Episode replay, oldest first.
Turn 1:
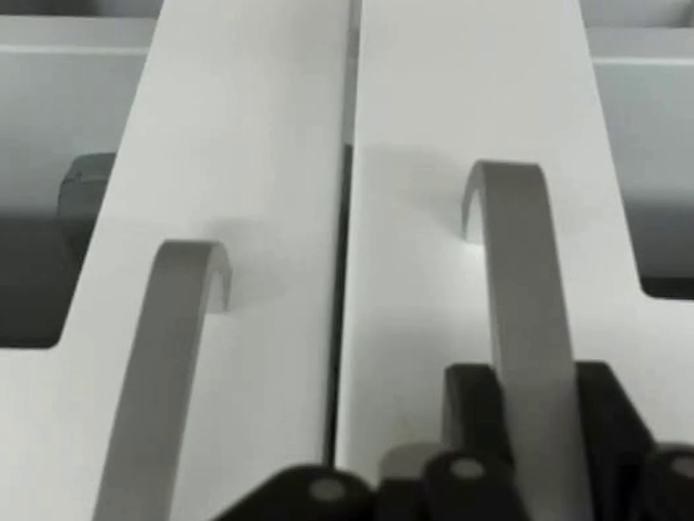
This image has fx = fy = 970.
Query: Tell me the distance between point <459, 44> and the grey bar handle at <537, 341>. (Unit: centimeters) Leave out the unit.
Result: 14.4
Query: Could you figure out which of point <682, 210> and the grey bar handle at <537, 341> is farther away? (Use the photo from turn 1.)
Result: point <682, 210>
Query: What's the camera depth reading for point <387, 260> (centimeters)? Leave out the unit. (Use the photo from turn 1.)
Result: 23.1
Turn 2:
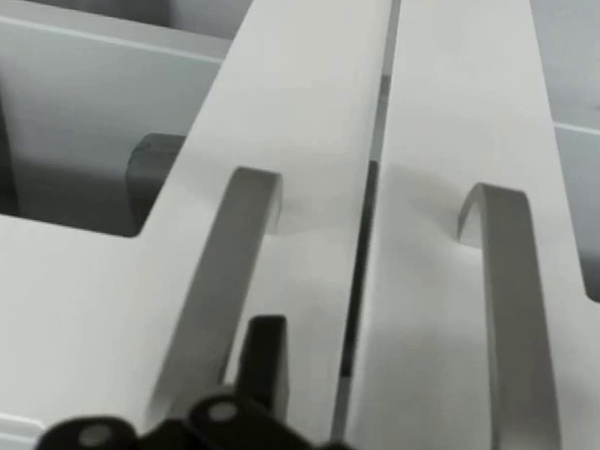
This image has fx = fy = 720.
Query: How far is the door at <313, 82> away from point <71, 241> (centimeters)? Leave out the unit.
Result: 12.4
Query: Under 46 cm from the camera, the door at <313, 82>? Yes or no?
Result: yes
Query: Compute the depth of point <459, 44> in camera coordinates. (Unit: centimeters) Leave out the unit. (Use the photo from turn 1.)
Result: 29.0
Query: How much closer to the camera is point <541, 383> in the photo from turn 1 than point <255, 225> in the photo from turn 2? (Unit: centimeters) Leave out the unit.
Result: 3.2
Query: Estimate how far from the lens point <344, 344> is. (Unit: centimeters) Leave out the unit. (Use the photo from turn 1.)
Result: 21.6
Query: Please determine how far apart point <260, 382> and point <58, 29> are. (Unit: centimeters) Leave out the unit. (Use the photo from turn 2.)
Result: 33.5
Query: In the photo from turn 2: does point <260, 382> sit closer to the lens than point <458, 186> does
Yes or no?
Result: yes
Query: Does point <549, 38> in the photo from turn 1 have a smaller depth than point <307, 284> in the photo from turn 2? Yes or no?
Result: no
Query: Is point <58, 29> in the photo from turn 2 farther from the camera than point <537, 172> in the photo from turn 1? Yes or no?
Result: yes
